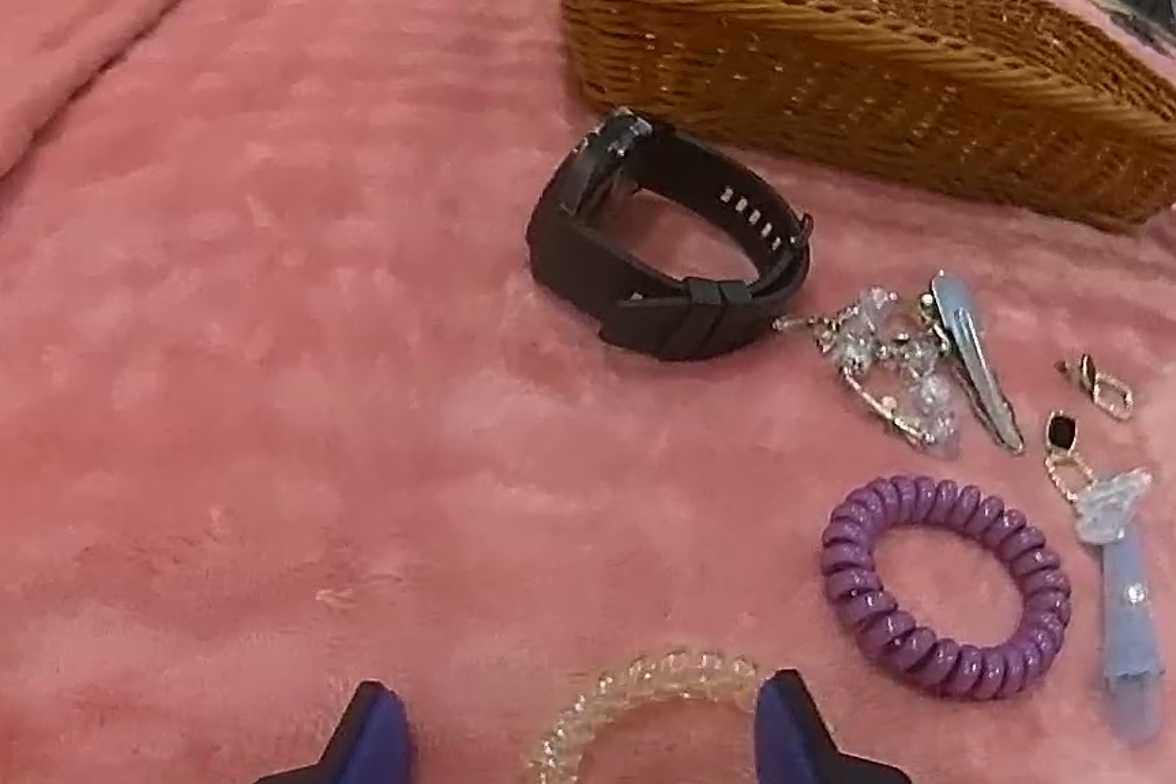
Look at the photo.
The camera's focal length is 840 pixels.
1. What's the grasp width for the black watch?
around 6.3 centimetres
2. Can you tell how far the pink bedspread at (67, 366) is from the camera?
around 15.8 centimetres
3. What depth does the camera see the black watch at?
around 18.3 centimetres
